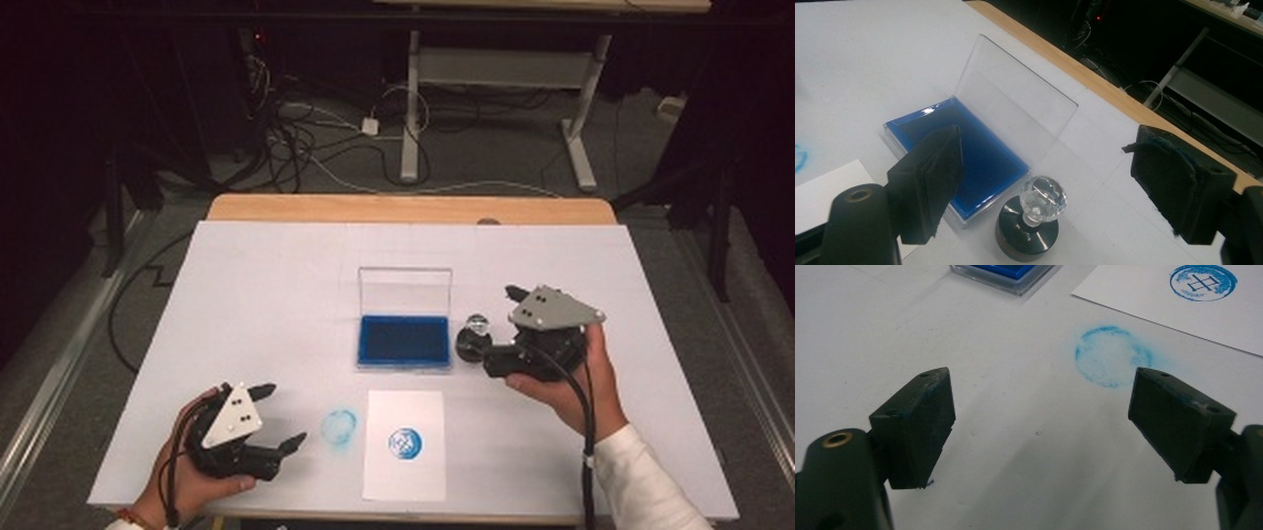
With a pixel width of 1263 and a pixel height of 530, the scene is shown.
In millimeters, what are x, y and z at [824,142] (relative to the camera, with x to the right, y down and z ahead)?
(-198, 9, 231)

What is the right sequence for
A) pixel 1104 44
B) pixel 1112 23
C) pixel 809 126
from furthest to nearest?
1. pixel 1104 44
2. pixel 1112 23
3. pixel 809 126

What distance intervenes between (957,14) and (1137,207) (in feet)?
1.548

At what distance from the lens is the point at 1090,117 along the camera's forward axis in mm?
364

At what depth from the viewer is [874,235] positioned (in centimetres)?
5.0

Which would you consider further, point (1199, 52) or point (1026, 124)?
point (1199, 52)

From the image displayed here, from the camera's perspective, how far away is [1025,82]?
0.248 metres

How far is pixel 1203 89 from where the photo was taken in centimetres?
140.3

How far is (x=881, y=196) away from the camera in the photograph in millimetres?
61

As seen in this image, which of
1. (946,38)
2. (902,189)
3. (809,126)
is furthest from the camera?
(946,38)

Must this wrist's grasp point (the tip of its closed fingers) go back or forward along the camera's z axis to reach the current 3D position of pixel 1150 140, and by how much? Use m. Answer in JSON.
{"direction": "back", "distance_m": 0.025}

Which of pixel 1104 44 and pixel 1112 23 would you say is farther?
pixel 1104 44

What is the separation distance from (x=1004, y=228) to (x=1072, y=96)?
255 mm

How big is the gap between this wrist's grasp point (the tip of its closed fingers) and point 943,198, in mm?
52

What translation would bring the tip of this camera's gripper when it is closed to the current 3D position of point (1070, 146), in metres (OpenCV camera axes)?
(0.045, 0.012, 0.199)

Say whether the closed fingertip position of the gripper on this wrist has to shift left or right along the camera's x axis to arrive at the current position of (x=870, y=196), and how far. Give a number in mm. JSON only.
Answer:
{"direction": "left", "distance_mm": 49}

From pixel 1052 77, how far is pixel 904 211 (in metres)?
0.374

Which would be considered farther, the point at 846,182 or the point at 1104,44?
the point at 1104,44

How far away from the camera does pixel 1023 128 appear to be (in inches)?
10.53

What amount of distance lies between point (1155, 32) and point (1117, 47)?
35.6 centimetres

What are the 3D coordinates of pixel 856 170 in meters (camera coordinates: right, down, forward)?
(-0.159, 0.035, 0.219)

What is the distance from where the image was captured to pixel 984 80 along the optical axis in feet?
0.906

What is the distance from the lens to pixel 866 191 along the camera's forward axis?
63mm

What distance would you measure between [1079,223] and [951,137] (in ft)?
0.640

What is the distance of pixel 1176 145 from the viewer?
0.079 m

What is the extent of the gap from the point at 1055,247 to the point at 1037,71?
29.0 cm

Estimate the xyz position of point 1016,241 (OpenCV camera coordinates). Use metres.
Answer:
(-0.010, 0.087, 0.191)
